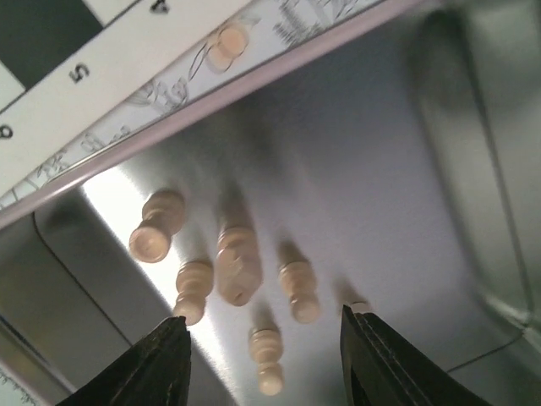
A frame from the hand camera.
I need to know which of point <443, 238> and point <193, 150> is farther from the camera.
Point <443, 238>

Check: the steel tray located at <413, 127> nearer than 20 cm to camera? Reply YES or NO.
YES

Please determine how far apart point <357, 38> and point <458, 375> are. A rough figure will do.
18 cm

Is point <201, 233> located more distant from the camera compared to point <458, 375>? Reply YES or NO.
NO

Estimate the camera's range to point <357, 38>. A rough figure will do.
13 cm

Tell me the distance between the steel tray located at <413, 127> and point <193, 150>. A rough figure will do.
9 cm

